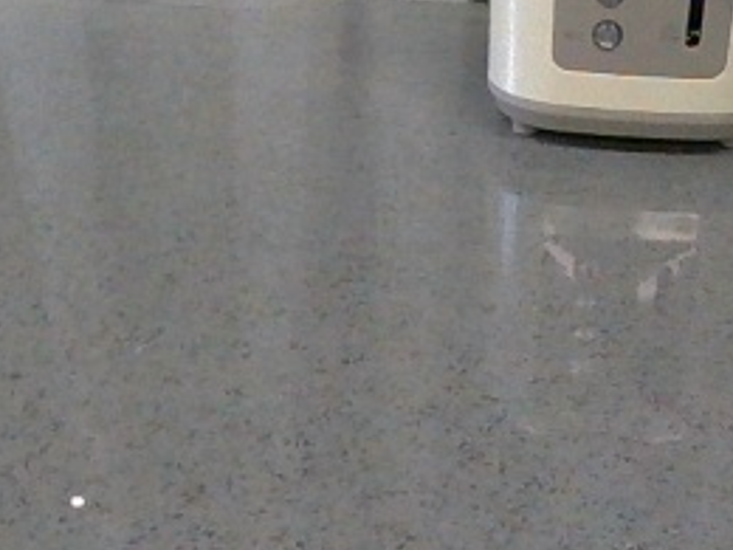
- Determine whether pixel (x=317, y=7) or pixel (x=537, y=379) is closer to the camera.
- pixel (x=537, y=379)
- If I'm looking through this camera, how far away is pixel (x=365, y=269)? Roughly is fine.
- 19 inches
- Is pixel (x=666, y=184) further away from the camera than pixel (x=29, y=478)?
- yes
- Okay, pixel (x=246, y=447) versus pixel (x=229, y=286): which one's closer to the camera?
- pixel (x=246, y=447)
